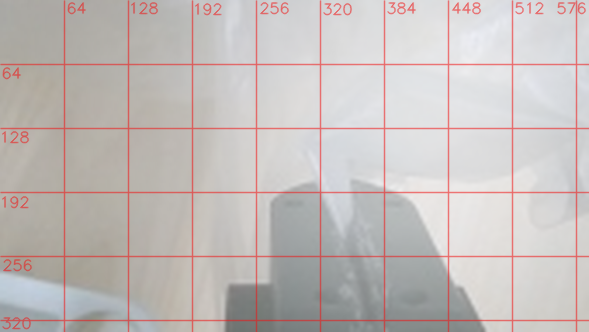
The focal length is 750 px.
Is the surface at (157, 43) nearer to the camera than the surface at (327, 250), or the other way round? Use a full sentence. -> The surface at (327, 250) and the surface at (157, 43) differ in depth, and the closer of them is the surface at (327, 250).
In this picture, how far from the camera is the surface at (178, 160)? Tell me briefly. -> The surface at (178, 160) sits 0.215 metres from the camera.
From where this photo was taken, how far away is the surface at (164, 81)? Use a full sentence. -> The surface at (164, 81) lies at roughly 0.216 metres from the camera.
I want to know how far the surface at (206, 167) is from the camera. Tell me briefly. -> The surface at (206, 167) sits 0.215 metres from the camera.
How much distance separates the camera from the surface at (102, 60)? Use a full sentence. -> The distance from the camera to the surface at (102, 60) is 0.215 metres.
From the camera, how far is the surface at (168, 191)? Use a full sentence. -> Measured from the camera, the surface at (168, 191) is 0.213 metres away.
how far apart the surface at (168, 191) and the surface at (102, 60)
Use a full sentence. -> Going straight from the surface at (168, 191) to the surface at (102, 60) covers 0.042 metres.
